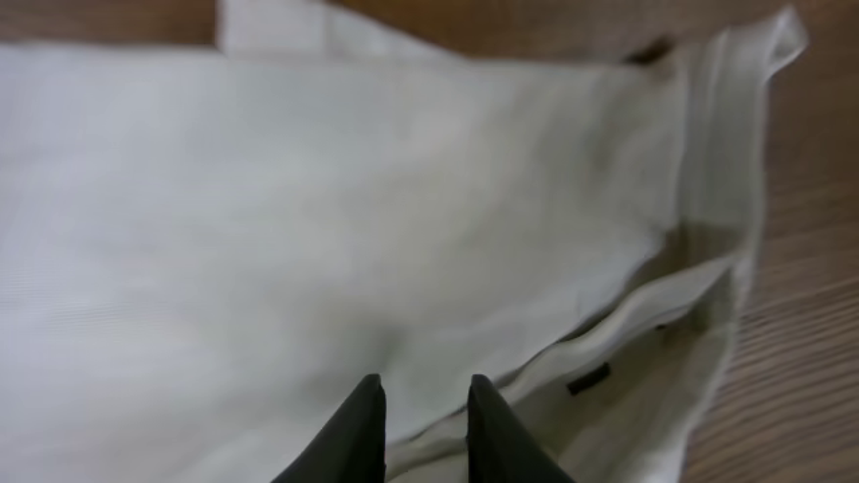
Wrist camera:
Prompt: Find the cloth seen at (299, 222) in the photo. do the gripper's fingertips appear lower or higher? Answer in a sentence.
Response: The gripper's fingertips are lower in the photo.

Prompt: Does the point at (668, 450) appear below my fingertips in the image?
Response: Yes.

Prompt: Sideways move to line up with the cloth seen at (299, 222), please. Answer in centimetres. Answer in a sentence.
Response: The left-right offset of the cloth seen at (299, 222) with respect to the end effector is 4.0 centimetres left.

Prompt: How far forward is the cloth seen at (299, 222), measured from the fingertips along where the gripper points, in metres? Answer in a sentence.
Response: The axial distance from the jaws to the cloth seen at (299, 222) is 0.056 metres.

